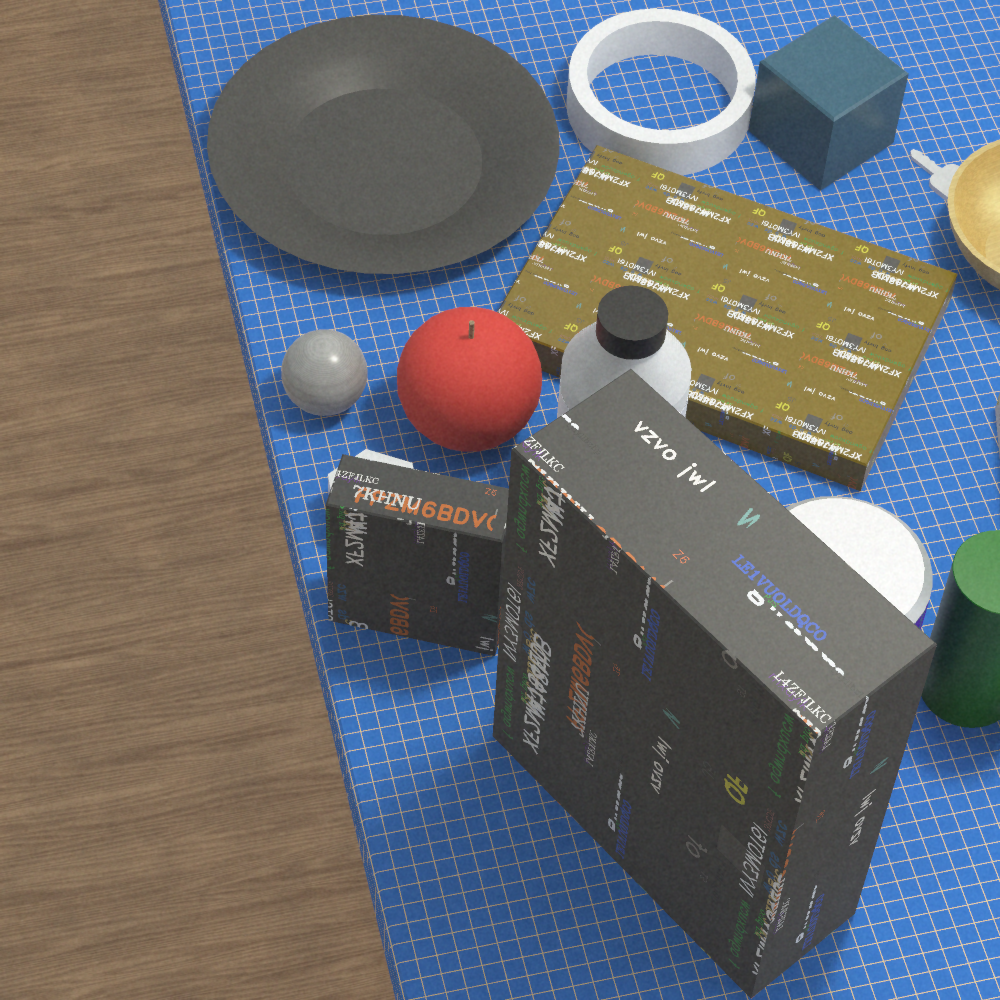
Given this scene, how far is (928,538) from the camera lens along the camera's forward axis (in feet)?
4.114

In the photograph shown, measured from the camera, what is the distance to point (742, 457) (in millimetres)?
1277

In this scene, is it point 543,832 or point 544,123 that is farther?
point 544,123

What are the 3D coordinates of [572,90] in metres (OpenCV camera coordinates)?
(0.036, -0.205, 1.377)

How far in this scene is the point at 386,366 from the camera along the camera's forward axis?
1301 millimetres

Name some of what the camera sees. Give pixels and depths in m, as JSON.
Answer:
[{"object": "ball", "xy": [324, 372], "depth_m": 1.252}]

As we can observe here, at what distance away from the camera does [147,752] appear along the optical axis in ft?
7.371

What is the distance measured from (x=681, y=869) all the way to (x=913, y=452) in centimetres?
27.5

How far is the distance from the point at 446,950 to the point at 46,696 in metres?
1.202

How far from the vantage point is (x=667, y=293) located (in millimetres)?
1306

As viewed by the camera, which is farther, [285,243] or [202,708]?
[202,708]

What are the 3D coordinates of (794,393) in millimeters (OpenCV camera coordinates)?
(136, -49, 1273)

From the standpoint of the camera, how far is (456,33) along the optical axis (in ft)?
4.608

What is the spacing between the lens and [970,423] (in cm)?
129.3

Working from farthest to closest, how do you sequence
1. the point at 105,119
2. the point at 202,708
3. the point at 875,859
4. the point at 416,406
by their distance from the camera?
the point at 105,119 > the point at 202,708 > the point at 416,406 > the point at 875,859

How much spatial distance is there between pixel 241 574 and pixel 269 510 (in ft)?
0.232

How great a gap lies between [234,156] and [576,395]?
0.266 m

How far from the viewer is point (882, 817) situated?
3.519ft
